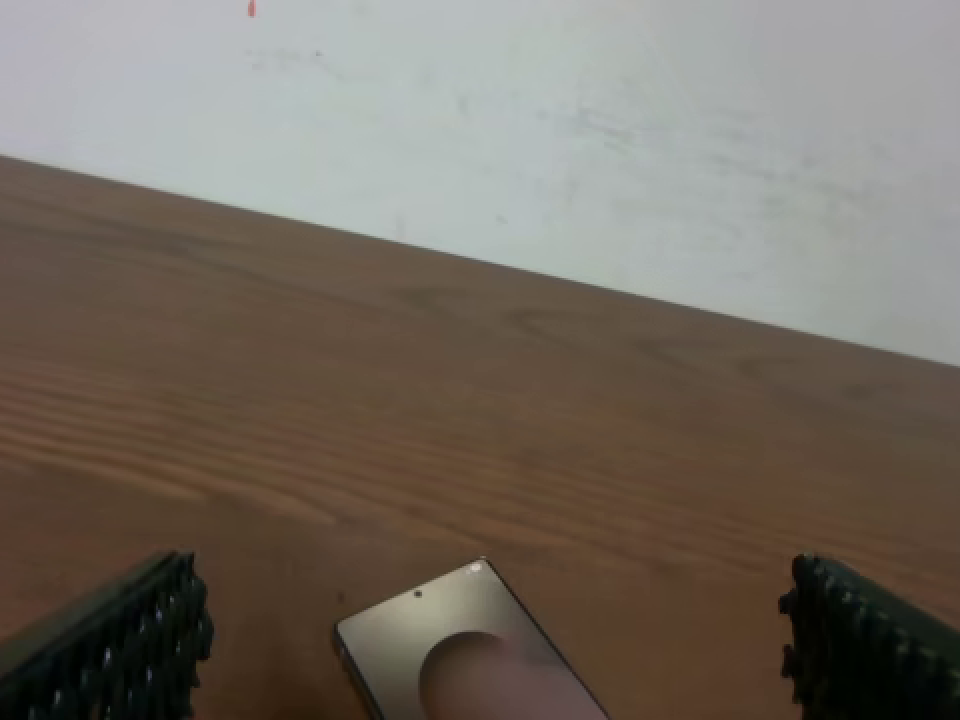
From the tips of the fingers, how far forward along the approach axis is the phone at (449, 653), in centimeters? 11.0 centimeters
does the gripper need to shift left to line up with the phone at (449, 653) Yes
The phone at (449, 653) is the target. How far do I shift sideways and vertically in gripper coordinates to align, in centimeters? Left by 2.6 centimeters, down by 14.6 centimeters
